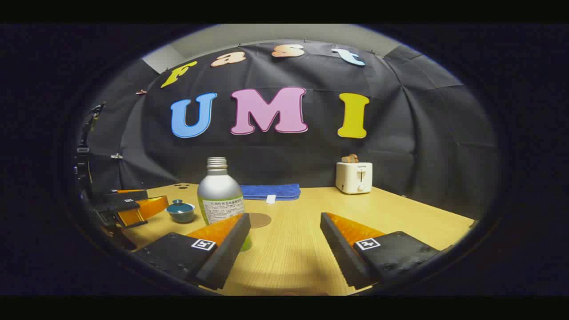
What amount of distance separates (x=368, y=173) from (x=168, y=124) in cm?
103.6

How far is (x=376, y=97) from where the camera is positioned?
22.03 inches

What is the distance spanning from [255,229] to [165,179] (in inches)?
27.62

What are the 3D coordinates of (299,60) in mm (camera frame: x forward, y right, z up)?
(556, 76, 631)

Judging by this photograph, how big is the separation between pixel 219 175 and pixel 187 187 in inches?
26.27

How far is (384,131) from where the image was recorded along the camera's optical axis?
0.583 meters

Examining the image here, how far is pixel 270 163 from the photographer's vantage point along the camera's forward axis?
2.235ft

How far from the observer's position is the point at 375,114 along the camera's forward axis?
1.906 feet

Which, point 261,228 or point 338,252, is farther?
point 261,228

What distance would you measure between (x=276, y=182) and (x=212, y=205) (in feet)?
1.853

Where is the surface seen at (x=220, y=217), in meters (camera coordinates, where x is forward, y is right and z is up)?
(0.148, -0.079, -0.073)

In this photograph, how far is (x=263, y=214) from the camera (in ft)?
1.277

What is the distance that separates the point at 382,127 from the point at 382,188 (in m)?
0.372

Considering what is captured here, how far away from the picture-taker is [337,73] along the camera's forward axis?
0.564 m

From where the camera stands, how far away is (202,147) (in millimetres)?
658

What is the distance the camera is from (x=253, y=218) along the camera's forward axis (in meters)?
0.355

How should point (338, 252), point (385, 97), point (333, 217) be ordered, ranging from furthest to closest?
1. point (385, 97)
2. point (333, 217)
3. point (338, 252)

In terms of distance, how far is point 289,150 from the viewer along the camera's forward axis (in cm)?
66.6

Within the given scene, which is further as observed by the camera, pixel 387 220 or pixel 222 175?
pixel 387 220

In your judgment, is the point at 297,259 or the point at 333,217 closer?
the point at 333,217

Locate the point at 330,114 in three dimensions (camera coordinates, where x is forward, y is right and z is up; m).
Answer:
(0.614, 0.218, 0.270)

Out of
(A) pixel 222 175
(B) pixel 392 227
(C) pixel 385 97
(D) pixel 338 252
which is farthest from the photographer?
(C) pixel 385 97

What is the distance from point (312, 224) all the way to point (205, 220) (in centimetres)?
24.5
